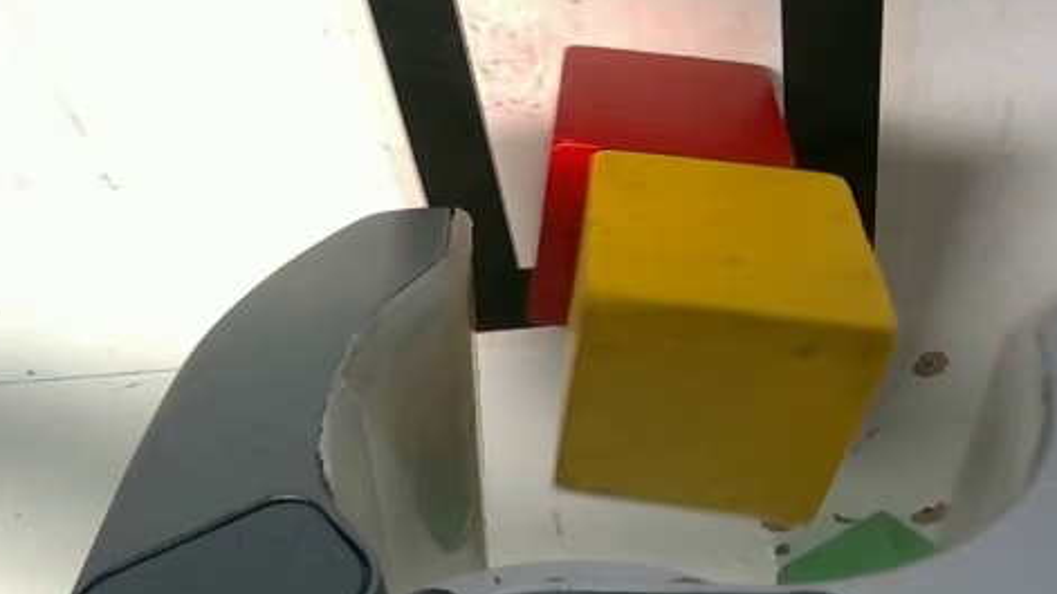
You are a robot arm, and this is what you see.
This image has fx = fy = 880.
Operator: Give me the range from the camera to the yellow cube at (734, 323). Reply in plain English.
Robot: 11.4 cm, roughly.
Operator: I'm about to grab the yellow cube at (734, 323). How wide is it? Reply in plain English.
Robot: 4.1 cm
